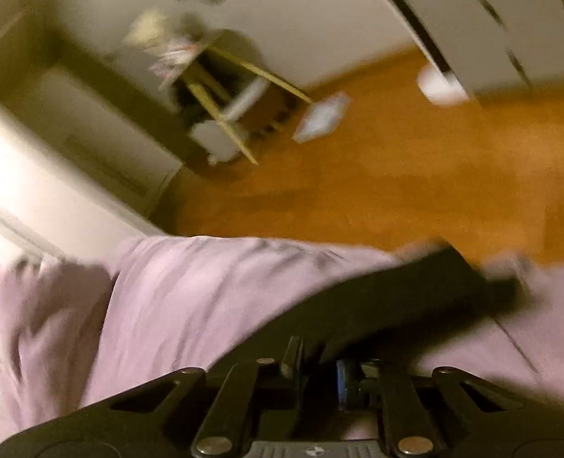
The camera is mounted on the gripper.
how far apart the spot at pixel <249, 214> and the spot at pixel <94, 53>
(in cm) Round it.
~221 cm
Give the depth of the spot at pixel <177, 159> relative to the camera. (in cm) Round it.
~347 cm
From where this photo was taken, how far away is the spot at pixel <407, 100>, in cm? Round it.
~125 cm
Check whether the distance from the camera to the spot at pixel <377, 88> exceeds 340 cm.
No
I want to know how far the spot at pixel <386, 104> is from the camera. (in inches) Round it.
~53 in
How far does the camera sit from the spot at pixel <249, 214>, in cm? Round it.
~165 cm
